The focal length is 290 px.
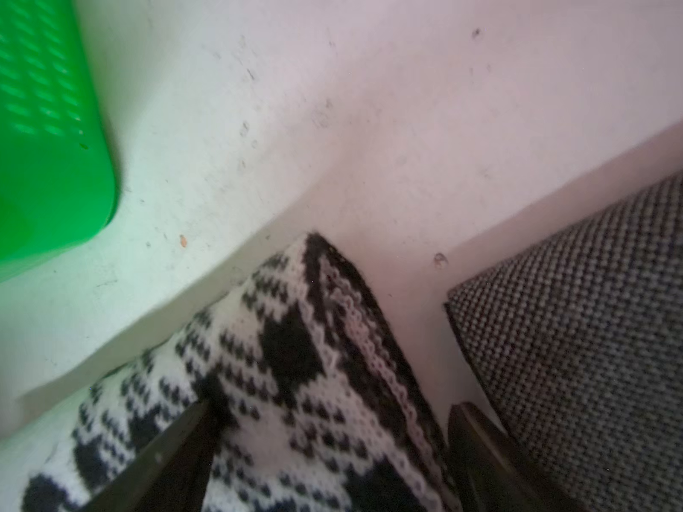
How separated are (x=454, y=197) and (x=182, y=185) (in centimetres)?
13.1

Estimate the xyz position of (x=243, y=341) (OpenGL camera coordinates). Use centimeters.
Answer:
(-3.1, -2.5, -9.2)

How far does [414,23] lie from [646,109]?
0.077 metres

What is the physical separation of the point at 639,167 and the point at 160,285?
8.23 inches

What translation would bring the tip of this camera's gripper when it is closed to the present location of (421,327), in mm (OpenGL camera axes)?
(32, 24, -20)

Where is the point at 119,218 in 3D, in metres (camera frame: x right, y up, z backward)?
(-0.128, 0.020, -0.165)

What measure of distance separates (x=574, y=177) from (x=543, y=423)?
72 mm

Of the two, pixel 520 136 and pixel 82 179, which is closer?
pixel 520 136

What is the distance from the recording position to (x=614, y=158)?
89 millimetres

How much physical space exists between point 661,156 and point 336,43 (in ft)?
0.374

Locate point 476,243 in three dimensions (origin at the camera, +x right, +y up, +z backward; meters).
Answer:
(0.049, 0.004, -0.105)

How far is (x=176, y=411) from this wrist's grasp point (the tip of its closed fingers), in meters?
0.059

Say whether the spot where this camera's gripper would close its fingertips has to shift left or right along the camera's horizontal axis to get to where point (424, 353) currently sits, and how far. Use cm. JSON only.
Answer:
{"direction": "right", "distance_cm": 3.3}

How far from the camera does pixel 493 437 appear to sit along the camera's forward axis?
2.96 inches

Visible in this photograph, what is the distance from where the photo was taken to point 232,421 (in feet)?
0.306

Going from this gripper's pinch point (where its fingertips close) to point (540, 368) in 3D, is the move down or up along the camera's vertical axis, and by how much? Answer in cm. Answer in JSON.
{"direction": "up", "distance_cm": 2.0}

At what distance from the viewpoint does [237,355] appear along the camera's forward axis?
9.2 centimetres

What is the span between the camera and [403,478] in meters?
0.076

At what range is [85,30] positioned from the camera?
0.519 ft

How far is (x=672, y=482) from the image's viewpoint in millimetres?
78

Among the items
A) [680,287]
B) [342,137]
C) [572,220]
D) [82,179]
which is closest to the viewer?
[680,287]

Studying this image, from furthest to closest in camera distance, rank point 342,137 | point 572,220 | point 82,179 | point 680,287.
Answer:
point 82,179, point 342,137, point 572,220, point 680,287

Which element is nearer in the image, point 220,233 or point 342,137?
point 342,137

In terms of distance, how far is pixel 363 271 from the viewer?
0.398 ft

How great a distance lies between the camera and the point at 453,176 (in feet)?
0.345

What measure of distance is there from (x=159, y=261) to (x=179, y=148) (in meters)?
0.058

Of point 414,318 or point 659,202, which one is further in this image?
point 414,318
